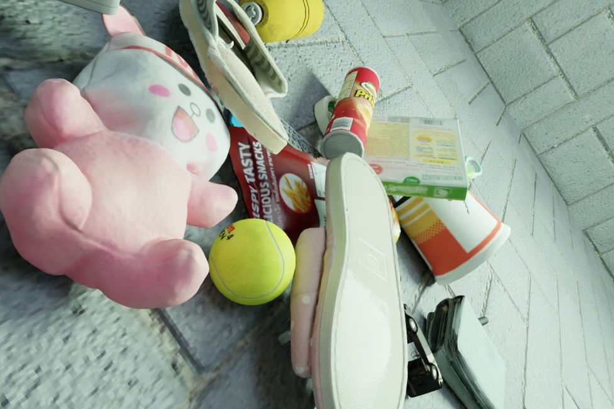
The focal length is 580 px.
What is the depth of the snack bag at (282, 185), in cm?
57.5
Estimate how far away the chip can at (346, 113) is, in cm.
74.2
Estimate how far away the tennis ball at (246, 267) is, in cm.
43.8
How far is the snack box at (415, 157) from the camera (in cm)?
74.7
